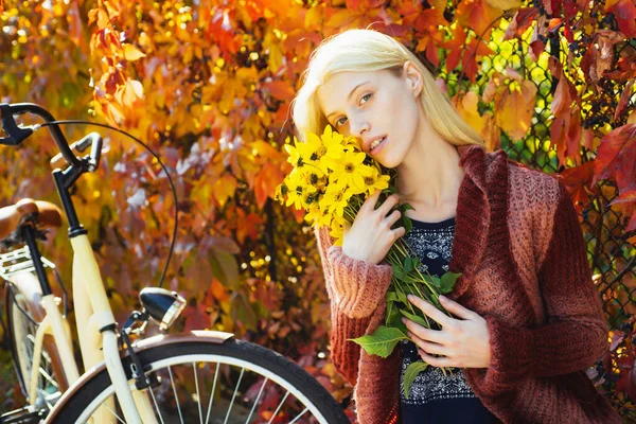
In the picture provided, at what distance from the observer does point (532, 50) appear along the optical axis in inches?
77.0

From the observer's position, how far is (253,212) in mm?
3277

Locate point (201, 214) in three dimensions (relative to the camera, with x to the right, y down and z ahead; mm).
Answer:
(-392, 9, 2936)

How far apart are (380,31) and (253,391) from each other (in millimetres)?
1379

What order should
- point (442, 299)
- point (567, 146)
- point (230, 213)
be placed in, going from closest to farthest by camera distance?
point (442, 299)
point (567, 146)
point (230, 213)

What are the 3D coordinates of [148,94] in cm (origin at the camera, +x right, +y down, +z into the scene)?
(-59, -41, 305)

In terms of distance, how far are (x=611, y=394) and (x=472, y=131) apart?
919 millimetres

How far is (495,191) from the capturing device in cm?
178

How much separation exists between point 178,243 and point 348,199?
4.31 ft

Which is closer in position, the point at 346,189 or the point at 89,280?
the point at 346,189

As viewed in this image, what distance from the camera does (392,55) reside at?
1.85 metres

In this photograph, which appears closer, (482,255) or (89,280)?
(482,255)

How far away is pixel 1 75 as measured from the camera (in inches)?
149

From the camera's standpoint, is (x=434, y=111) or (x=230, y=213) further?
(x=230, y=213)

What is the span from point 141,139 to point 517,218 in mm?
1699

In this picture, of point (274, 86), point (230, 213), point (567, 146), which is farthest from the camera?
point (230, 213)

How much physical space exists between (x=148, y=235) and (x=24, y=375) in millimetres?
667

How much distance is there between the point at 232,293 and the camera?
313 cm

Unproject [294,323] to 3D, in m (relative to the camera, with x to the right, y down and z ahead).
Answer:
(-0.09, 0.42, 3.26)

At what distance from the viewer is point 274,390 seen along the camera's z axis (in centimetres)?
302

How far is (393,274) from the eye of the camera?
5.88ft

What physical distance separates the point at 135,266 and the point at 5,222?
86 cm

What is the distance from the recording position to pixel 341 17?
2309mm
